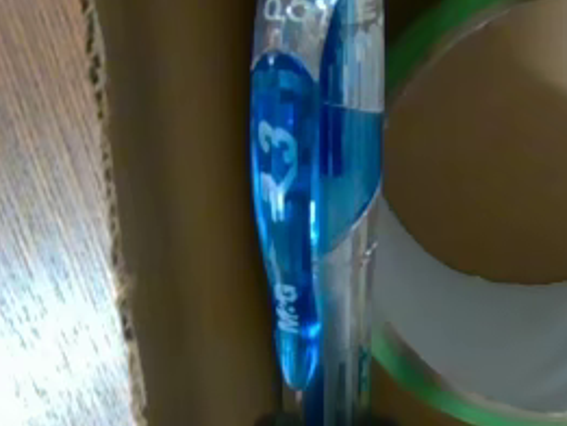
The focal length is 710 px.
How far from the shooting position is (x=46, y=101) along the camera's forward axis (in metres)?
0.178

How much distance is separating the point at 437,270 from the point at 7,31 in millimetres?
119

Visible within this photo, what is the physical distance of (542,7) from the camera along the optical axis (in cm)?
14.7

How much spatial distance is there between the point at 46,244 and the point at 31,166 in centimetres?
2.2

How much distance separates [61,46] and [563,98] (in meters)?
0.118

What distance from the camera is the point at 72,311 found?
202 mm

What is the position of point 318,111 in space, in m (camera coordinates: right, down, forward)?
(0.004, -0.011, 0.074)

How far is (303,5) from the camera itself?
7.2 cm

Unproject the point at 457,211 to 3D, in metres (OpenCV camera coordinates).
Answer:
(0.043, 0.000, 0.170)

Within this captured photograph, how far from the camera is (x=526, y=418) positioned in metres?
0.131

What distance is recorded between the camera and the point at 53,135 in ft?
0.594

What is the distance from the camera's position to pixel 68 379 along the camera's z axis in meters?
0.212

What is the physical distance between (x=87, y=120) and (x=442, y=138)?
0.087m

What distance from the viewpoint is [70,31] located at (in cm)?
16.9

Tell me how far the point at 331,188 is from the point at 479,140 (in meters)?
0.097

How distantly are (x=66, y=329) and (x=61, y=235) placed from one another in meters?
0.029

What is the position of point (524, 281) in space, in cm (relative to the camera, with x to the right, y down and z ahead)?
(6.1, 1.7, 17.4)

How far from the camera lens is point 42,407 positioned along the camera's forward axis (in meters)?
0.218
